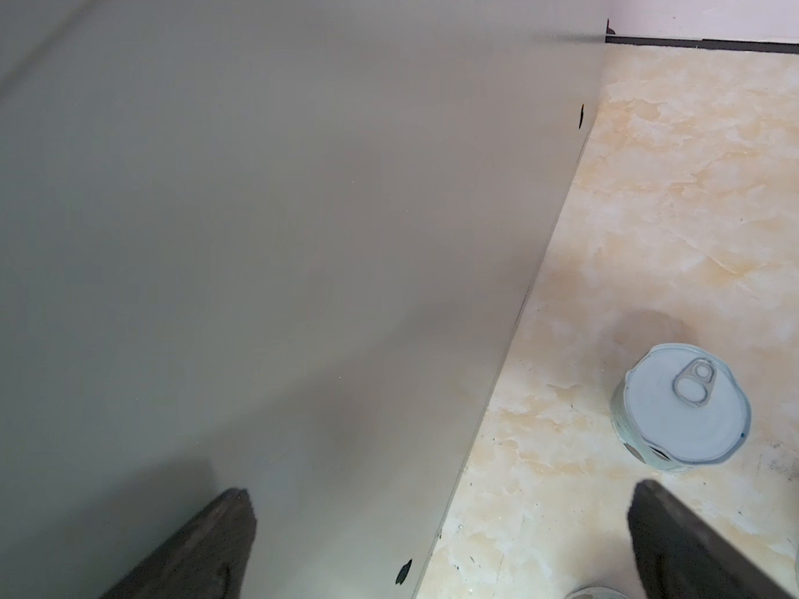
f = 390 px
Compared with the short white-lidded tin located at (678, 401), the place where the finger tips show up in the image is lower.
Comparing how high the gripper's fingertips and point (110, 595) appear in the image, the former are higher.
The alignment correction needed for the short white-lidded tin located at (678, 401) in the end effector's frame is 162 mm to the right and 98 mm down.
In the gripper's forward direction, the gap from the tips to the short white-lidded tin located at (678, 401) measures 136 mm.
